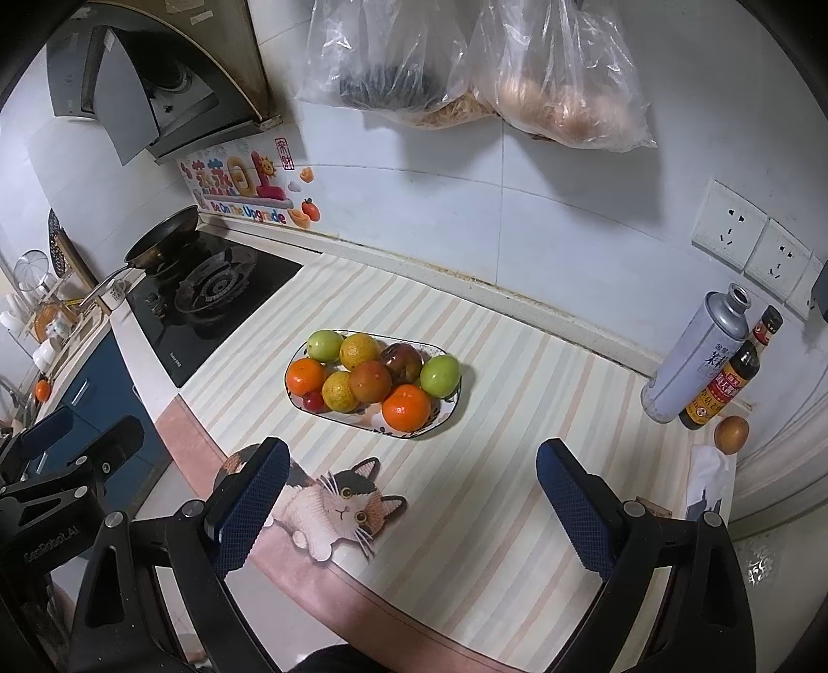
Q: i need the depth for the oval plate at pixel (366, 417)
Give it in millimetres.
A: Roughly 453 mm.
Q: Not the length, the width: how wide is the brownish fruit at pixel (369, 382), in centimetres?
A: Around 5.3 cm, I'd say.
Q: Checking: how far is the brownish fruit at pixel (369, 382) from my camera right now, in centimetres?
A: Depth: 39.6 cm.
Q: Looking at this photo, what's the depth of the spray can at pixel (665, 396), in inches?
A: The depth is 14.0 in.
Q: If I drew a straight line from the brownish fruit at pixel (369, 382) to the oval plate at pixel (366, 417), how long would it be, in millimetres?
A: About 80 mm apart.
